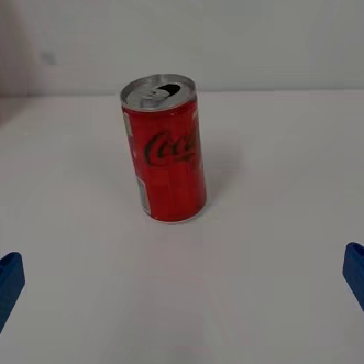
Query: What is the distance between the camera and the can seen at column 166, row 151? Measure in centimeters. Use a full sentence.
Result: From where the picture was taken, the can seen at column 166, row 151 is about 29.5 cm away.
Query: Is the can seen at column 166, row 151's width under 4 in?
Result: yep
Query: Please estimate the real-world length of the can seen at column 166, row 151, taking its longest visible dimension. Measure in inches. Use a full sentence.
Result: Physically, the can seen at column 166, row 151 is about 4.5 in in length.
